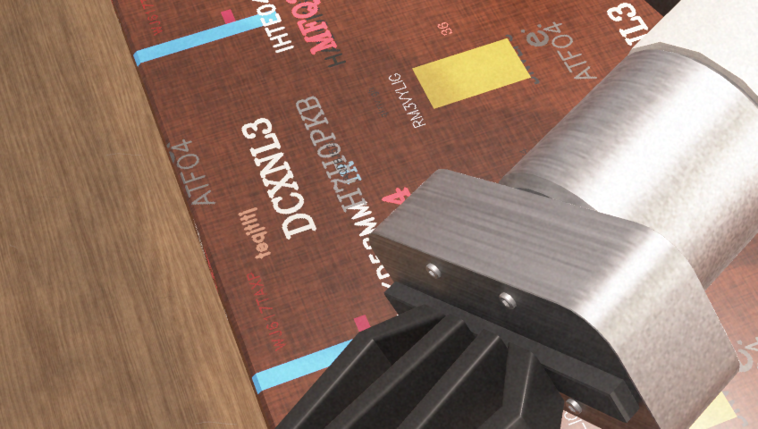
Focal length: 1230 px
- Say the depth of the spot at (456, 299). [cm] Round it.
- approx. 36 cm
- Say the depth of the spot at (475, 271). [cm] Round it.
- approx. 33 cm
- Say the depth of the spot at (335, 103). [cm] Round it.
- approx. 58 cm
